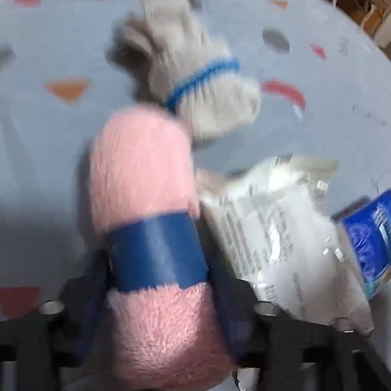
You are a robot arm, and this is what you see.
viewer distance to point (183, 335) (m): 0.091
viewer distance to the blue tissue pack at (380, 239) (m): 0.139
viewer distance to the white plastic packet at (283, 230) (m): 0.120
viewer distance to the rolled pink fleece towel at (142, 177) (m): 0.110
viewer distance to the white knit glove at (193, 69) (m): 0.130
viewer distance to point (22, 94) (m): 0.141
